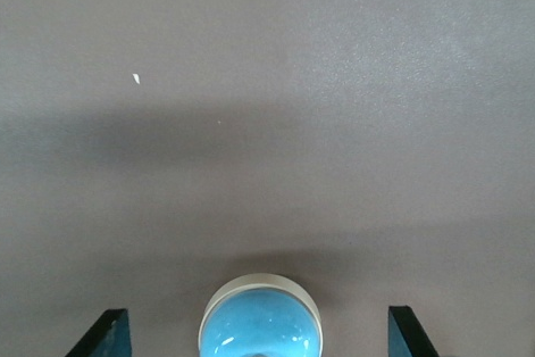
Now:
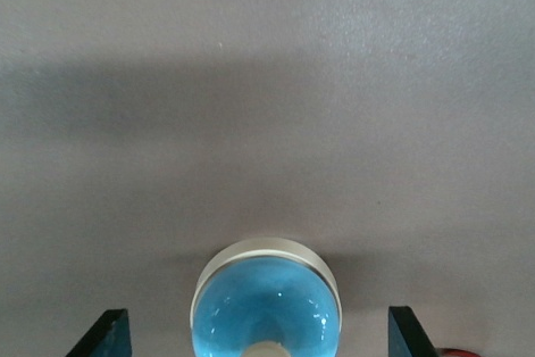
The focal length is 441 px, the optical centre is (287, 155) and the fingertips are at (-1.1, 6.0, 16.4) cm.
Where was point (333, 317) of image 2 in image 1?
[314, 340]
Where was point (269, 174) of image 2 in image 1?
[263, 208]
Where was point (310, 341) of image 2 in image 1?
out of view
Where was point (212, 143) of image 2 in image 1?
[211, 178]
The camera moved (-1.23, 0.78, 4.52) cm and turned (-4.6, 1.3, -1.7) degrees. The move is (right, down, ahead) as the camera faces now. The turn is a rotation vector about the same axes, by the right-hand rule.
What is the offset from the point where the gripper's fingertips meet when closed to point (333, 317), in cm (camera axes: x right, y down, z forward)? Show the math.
Match in image 1: (314, 340)
Lens distortion: small
Corrected for the turn = (314, 340) rotated by (4.6, -1.3, 1.7) degrees = (299, 300)
Shift in x = 299 − 333 = -34 px
Pixels from centre = 299 − 287 = 12 px
Depth = (focal length × move right − pixels from centre × move ahead) / shift = (441 × (-1.23) − 12 × 4.52) / (-34) = (-542.43 − 54.24) / (-34) = -596.67 / (-34) = 17.5 cm
Right of the camera = (x − centre x) × depth / focal length = (333 − 287) × 17.5 / 441 = 1.8 cm
Down from the camera = (y − centre y) × depth / focal length = (317 − 155) × 17.5 / 441 = 6.4 cm
Offset = (right, down, depth) − fingertips = (1.8, 6.4, 17.5) − (-1.1, 6.0, 16.4) = (2.9, 0.4, 1.1) cm
If I closed now, would that point be between the fingertips? maybe
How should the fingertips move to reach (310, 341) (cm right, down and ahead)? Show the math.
Match in image 1: out of view, so can't triangulate
Depth ≈ 16.0 cm
Right of the camera = (x − centre x) × depth / focal length = (310 − 287) × 16.0 / 441 = 0.8 cm
Down from the camera = (y − centre y) × depth / focal length = (341 − 155) × 16.0 / 441 = 6.7 cm
Offset = (right, down, depth) − fingertips = (0.8, 6.7, 16.0) − (-1.1, 6.0, 16.4) = (1.9, 0.7, -0.4) cm
If I closed now, would that point be between the fingertips? yes
